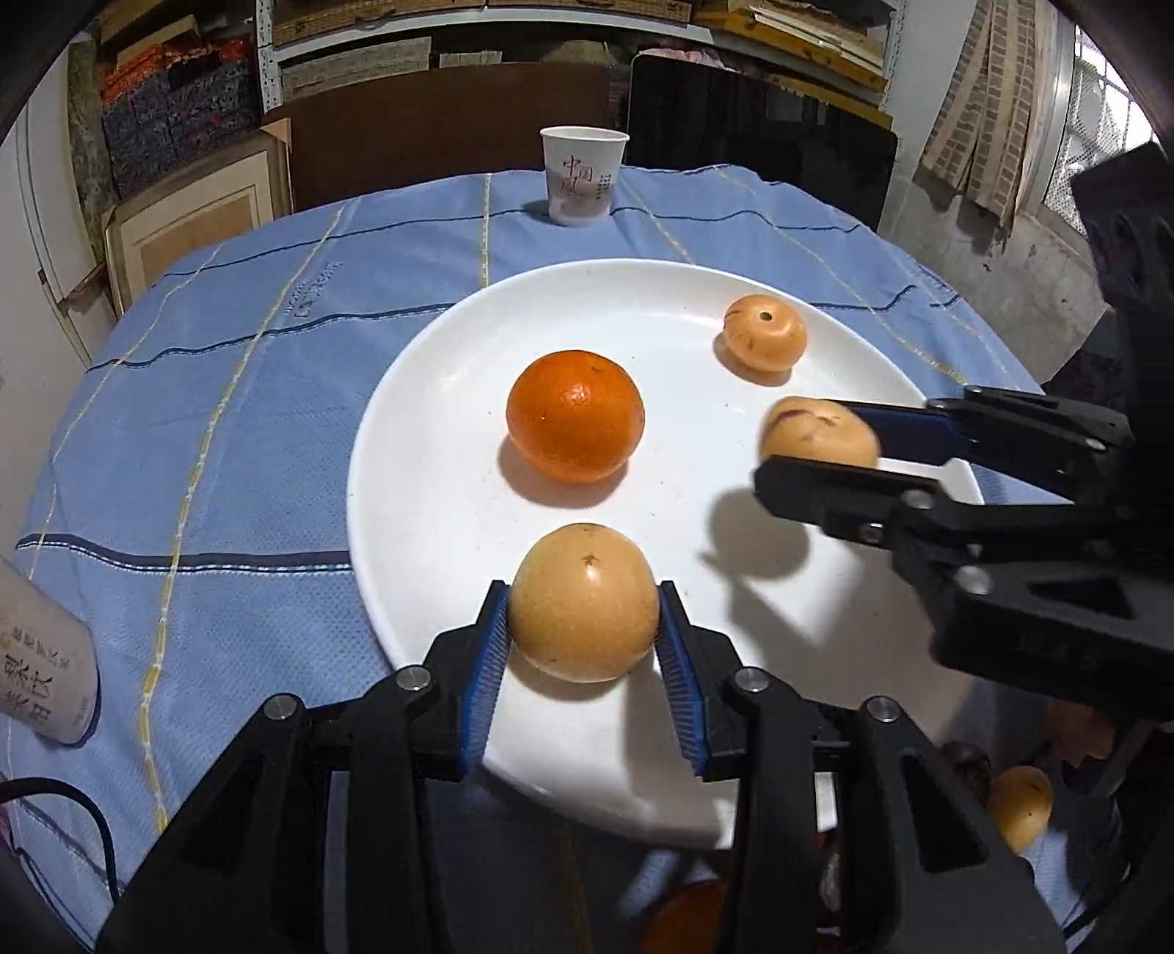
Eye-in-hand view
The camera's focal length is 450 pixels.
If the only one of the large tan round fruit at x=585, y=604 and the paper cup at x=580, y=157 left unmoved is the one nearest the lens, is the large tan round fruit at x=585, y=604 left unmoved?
yes
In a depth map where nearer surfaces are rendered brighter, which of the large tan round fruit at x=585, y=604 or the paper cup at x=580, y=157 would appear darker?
the paper cup
